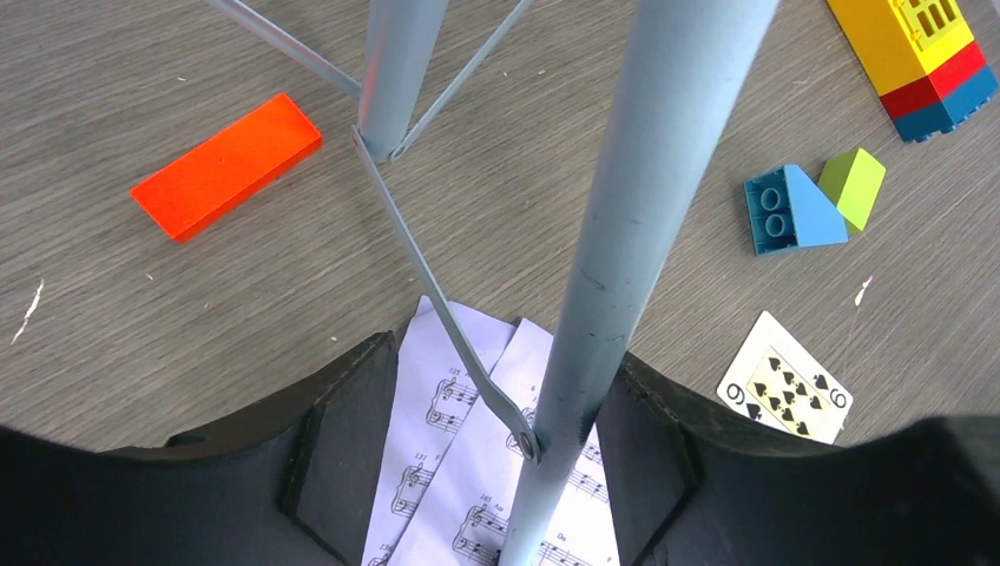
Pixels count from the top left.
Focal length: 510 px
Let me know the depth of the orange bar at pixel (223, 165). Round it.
It's about 0.21 metres away.
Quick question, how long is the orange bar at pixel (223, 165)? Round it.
It's about 0.08 metres long.
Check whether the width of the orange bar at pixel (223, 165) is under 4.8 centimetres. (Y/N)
Y
